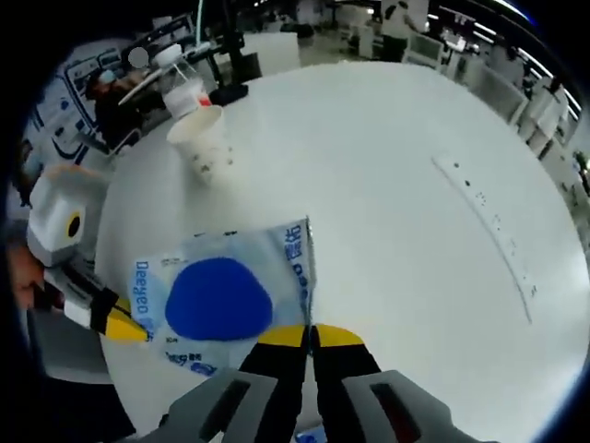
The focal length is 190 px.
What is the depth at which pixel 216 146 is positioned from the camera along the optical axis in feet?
0.579

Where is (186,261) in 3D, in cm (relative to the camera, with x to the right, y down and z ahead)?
(-12.0, 3.1, 16.8)

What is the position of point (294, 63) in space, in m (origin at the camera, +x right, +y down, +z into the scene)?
(-0.102, -1.536, 1.295)

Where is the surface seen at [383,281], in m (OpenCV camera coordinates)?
(0.067, 0.044, 0.154)

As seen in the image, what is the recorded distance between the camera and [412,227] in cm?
17.5

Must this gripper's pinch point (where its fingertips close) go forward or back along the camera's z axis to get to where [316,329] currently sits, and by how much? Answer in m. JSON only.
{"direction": "back", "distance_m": 0.030}

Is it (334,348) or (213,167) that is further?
(213,167)

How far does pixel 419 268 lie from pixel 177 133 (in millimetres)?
288

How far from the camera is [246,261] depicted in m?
0.166

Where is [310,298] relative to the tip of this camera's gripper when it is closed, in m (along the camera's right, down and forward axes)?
(-0.008, -0.003, 0.017)

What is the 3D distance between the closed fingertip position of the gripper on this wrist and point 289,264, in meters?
0.049

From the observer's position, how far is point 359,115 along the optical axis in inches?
10.44

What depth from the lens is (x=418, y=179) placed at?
0.201 metres

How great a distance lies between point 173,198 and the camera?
215 mm

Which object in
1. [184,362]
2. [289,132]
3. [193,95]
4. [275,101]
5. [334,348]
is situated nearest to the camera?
[334,348]

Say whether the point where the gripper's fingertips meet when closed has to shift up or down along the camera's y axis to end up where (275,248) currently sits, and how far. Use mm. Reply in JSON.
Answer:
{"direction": "up", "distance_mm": 40}

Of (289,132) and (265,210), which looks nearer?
(265,210)

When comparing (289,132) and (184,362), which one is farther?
(289,132)

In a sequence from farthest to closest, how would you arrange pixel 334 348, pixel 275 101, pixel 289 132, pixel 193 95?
1. pixel 275 101
2. pixel 289 132
3. pixel 193 95
4. pixel 334 348

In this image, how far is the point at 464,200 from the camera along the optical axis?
18.5 centimetres

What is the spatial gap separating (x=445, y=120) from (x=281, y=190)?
1.187 ft

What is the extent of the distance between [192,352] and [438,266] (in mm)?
244

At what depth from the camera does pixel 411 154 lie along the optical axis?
221mm

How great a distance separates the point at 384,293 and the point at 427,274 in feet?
0.156

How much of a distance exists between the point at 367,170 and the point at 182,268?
22.7 cm

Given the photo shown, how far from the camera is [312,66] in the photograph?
0.407 metres

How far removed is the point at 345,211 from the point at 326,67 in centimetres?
48.2
